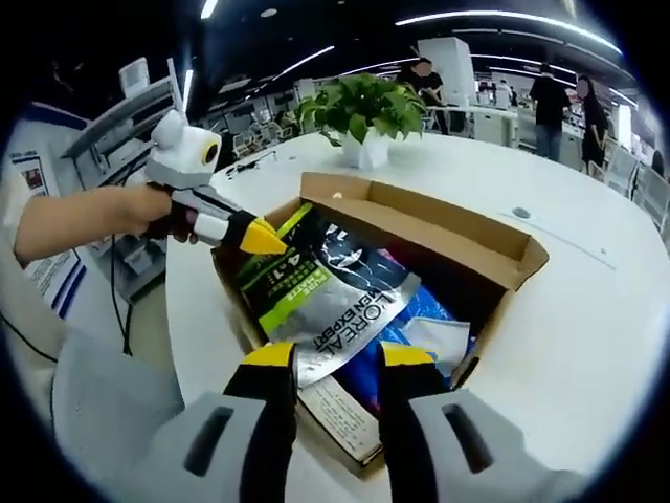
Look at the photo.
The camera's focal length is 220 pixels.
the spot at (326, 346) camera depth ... 14.3 cm.
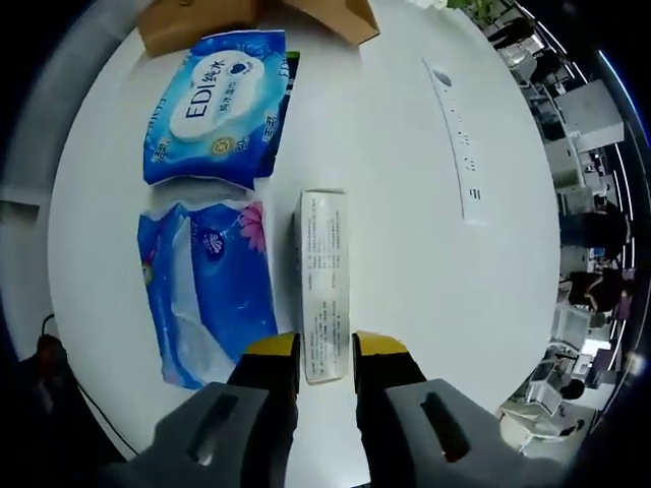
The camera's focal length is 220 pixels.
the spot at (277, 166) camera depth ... 17.4 cm.
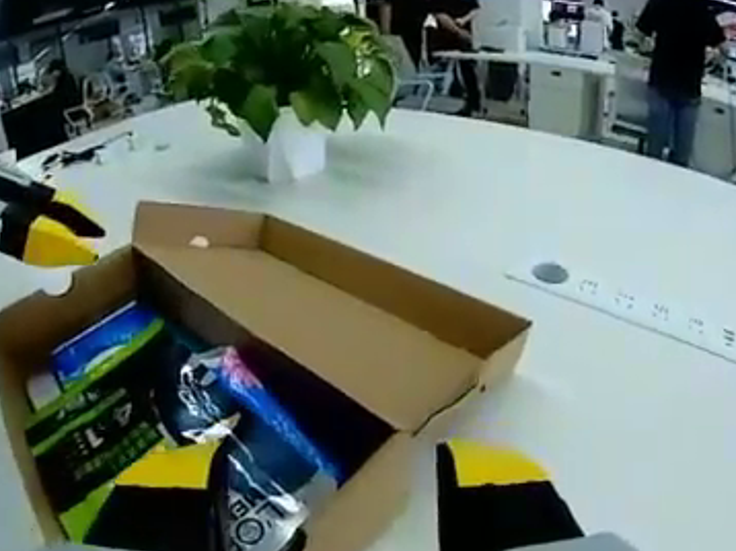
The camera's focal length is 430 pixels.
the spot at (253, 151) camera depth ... 68.6 cm.
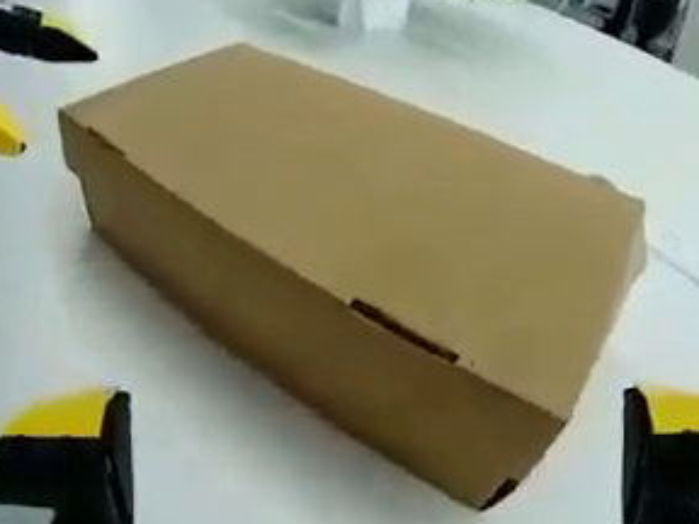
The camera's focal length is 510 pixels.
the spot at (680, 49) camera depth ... 232.7 cm.
